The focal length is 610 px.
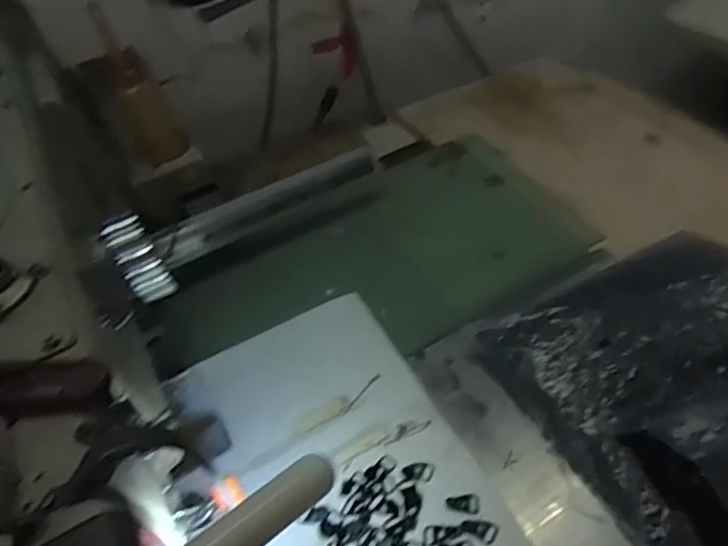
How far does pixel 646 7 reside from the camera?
56.53 inches

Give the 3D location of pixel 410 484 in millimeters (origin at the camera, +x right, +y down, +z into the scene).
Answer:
(39, 171, 485)

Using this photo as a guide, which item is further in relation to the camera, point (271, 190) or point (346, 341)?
point (271, 190)

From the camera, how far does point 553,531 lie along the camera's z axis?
1.420 ft

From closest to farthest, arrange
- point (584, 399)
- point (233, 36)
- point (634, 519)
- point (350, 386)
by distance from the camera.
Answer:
1. point (634, 519)
2. point (584, 399)
3. point (350, 386)
4. point (233, 36)

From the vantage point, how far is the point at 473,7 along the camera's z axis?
128.6 centimetres

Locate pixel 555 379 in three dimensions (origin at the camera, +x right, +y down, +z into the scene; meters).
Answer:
(0.160, 0.089, 0.482)

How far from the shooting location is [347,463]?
0.51m

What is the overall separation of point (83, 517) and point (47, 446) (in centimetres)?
4.6

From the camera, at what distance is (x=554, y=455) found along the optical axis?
472 mm

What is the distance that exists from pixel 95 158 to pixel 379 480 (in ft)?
1.42

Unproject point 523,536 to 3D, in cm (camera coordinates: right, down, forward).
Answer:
(11.9, 19.6, 43.3)

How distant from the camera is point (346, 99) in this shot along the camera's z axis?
1.04 m

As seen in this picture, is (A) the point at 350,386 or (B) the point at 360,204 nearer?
(A) the point at 350,386

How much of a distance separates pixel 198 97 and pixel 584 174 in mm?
681

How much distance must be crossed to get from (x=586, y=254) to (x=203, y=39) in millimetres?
753

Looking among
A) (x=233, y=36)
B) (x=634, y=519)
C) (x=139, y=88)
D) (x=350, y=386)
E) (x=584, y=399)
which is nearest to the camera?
(x=634, y=519)

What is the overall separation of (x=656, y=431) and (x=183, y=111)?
91.7 centimetres

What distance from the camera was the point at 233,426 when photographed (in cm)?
55.7

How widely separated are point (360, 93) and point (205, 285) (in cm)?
51.3

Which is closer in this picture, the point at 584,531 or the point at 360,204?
the point at 584,531

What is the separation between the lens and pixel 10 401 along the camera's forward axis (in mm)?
318

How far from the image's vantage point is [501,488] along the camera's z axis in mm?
465
